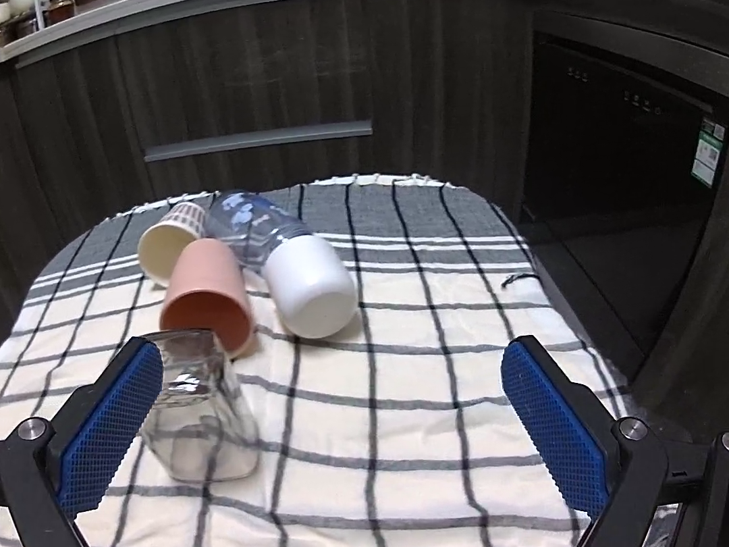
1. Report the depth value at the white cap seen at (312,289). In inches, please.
12.3 inches
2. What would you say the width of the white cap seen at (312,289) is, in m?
0.063 meters
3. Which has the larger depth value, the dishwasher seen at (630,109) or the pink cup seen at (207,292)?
the dishwasher
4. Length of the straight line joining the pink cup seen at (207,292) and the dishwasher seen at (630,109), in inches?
26.7 inches
